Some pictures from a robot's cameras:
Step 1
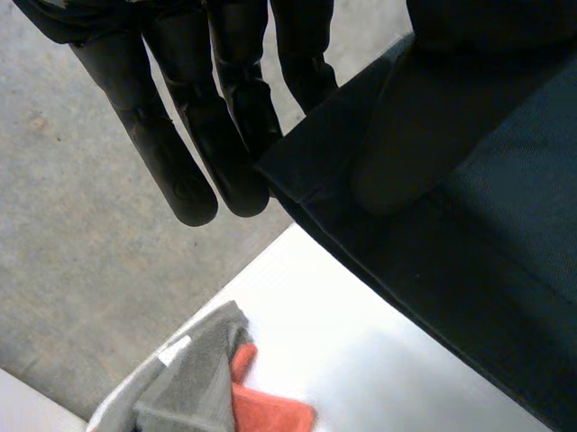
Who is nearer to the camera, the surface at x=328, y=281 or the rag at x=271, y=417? the rag at x=271, y=417
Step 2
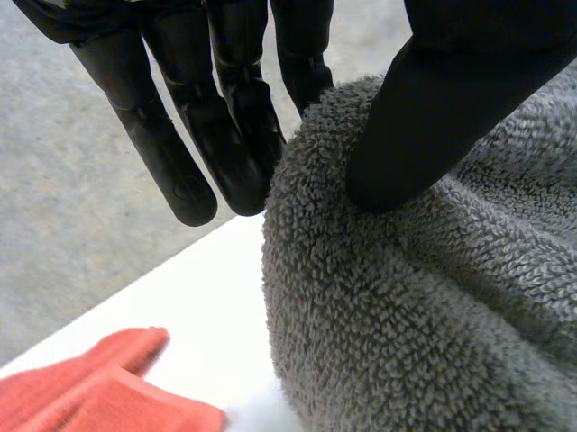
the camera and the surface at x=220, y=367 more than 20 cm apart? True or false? true
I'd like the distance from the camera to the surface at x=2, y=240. 49.5 cm
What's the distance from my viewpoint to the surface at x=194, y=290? 44.4 cm
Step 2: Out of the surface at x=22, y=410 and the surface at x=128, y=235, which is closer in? the surface at x=22, y=410
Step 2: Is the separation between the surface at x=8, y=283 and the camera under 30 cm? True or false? false
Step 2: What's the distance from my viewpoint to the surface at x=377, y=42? 69.4 cm
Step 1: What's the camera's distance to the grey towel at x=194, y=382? 37.7 cm
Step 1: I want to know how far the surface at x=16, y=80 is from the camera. 52.0 cm
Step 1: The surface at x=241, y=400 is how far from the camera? 36.7 cm
